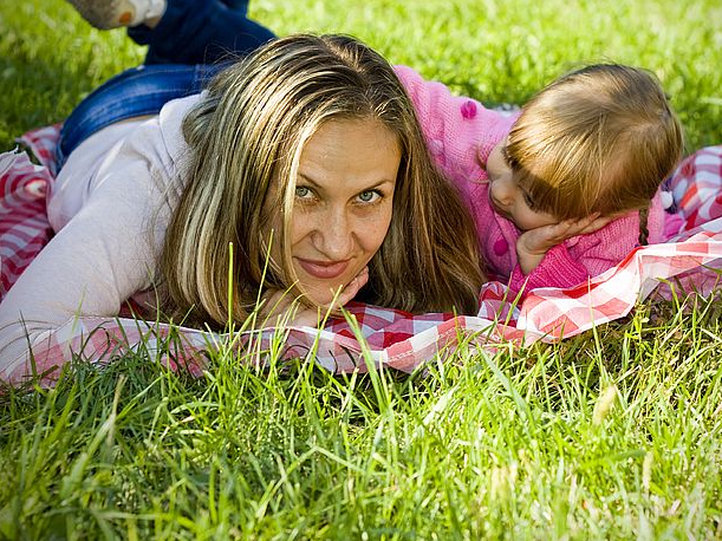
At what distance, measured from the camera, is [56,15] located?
15.3ft

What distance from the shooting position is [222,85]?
2.61 metres

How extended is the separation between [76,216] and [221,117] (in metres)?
0.41

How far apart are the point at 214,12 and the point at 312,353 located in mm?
1726

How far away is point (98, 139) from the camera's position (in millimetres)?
3051

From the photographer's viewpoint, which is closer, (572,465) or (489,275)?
(572,465)

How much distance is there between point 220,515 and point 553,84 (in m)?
1.51

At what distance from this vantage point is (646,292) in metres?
2.43

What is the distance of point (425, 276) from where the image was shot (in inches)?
106

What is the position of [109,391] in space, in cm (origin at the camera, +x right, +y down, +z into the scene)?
(-49, 24, 212)

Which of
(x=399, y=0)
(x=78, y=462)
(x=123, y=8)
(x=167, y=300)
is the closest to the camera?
(x=78, y=462)

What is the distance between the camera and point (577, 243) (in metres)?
2.77

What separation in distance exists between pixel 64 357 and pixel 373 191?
764 mm

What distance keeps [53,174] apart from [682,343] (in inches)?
77.9

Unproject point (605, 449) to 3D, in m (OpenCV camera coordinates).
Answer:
(0.44, 0.33, 1.91)

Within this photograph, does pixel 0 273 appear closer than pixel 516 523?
No

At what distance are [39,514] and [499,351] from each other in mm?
968

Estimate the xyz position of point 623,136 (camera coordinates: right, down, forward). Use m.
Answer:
(0.64, -0.33, 2.56)

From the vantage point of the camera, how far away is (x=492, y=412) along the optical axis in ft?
6.64

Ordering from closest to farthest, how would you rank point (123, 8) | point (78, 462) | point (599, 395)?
1. point (78, 462)
2. point (599, 395)
3. point (123, 8)

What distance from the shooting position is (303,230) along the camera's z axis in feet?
7.84

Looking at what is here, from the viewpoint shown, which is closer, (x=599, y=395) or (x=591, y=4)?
(x=599, y=395)

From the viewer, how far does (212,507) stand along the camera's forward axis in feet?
5.69
